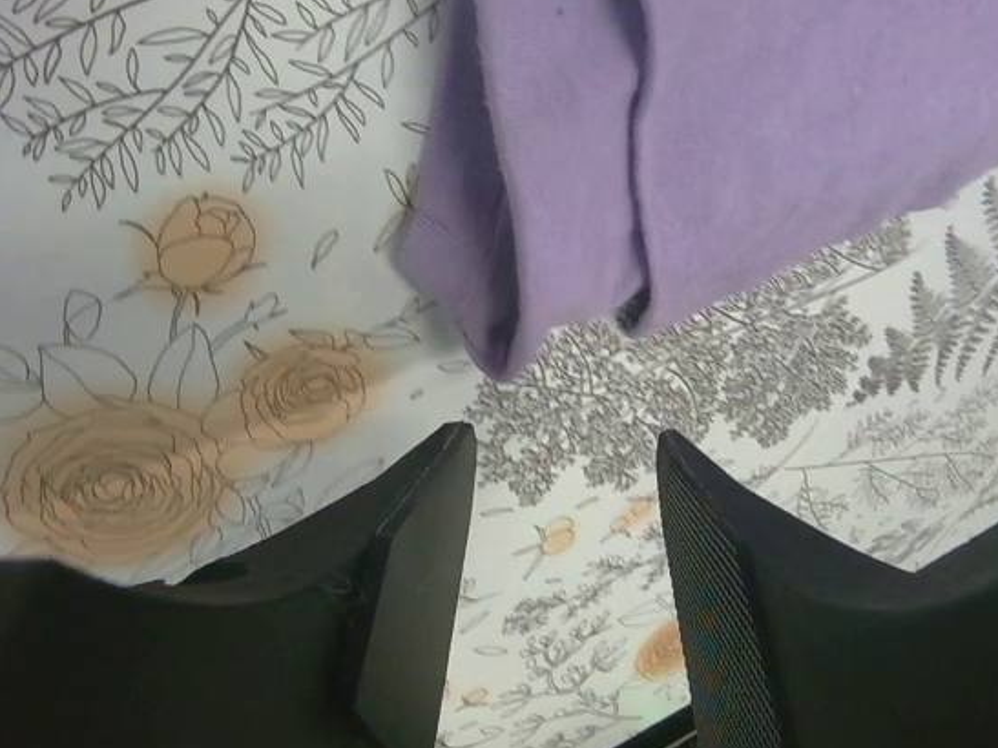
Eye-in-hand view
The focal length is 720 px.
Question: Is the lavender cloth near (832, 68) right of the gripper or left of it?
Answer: right

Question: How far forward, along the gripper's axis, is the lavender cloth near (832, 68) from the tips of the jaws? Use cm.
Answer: approx. 7.3 centimetres

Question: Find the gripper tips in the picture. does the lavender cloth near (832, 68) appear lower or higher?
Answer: higher

